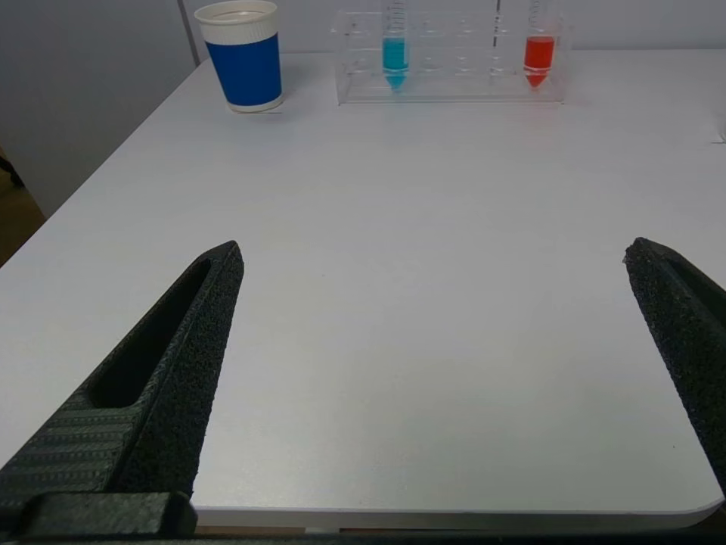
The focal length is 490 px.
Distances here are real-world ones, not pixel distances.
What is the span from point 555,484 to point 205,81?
1.873ft

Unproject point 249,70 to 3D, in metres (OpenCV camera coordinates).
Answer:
(-0.108, -0.197, 0.481)

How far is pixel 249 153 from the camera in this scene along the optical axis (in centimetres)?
45.2

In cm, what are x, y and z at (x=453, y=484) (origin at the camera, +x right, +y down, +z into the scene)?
(4.0, 9.3, 21.2)

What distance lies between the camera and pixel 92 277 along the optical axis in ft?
1.11

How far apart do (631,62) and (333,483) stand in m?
0.61

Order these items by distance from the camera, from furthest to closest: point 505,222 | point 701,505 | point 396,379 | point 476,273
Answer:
point 505,222 > point 476,273 > point 396,379 > point 701,505

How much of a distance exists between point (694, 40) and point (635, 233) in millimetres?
461

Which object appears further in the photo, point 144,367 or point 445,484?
point 445,484

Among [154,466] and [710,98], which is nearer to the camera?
[154,466]

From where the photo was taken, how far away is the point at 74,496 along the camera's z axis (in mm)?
64

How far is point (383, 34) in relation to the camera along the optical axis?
1.867 ft

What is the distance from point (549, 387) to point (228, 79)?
419mm

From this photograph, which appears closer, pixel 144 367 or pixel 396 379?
pixel 144 367

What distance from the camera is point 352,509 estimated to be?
8.23 inches

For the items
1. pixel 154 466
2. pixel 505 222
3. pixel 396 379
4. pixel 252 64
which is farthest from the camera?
pixel 252 64

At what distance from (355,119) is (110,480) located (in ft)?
1.52

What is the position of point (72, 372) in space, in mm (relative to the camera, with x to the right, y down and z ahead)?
(-159, 55, 280)

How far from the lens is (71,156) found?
0.93 metres

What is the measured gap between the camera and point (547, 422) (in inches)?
9.03

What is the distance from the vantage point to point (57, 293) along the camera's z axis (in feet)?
1.08

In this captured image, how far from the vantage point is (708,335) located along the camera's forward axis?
0.277 ft
